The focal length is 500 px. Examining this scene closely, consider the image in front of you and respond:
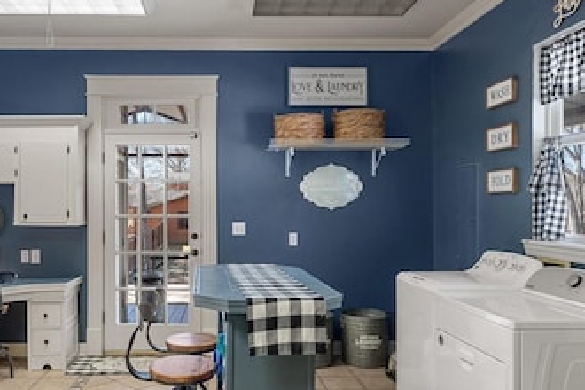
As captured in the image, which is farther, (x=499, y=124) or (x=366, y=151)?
(x=366, y=151)

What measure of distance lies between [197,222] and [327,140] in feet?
4.26

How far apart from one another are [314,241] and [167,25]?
2.18m

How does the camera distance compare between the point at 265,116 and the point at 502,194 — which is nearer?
the point at 502,194

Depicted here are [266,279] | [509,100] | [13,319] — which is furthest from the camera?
[13,319]

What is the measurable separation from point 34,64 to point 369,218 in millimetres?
3210

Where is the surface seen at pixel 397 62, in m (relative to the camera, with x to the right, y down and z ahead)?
(0.90, -1.16, 4.53)

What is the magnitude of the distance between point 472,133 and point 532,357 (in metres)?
2.12

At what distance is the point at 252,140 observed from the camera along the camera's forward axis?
434 centimetres

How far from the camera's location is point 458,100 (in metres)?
4.11

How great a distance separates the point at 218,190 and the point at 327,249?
1.08m

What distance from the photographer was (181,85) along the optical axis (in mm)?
4215

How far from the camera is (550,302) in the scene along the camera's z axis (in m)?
2.50

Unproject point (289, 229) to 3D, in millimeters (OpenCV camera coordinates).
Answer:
(-47, 301, 4381)

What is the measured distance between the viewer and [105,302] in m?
4.15

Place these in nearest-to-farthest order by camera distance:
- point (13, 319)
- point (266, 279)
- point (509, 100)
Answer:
point (266, 279) < point (509, 100) < point (13, 319)

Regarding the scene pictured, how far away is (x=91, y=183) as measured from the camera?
4.12 metres

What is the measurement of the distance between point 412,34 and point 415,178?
4.01ft

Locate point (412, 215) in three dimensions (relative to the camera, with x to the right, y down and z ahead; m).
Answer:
(1.02, 0.18, 4.53)

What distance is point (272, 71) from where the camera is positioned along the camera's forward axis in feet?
14.3

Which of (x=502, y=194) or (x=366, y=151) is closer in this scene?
(x=502, y=194)

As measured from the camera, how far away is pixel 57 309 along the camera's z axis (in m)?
3.72

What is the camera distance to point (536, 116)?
3.15 metres
